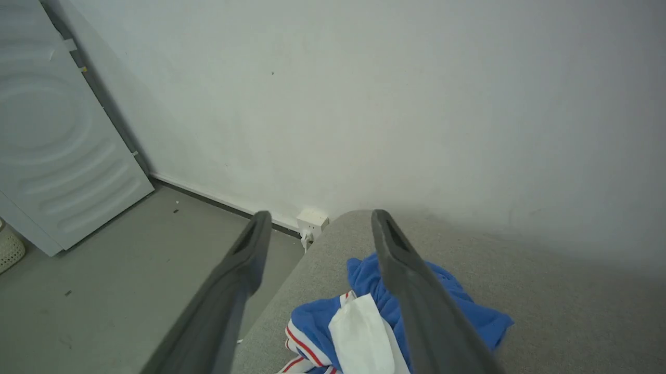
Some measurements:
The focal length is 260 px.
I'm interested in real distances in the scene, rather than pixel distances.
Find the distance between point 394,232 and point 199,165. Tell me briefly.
Looks like 103.4 cm.
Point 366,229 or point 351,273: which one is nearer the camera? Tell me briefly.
Point 351,273, by the look of it.
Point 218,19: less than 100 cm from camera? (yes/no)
yes
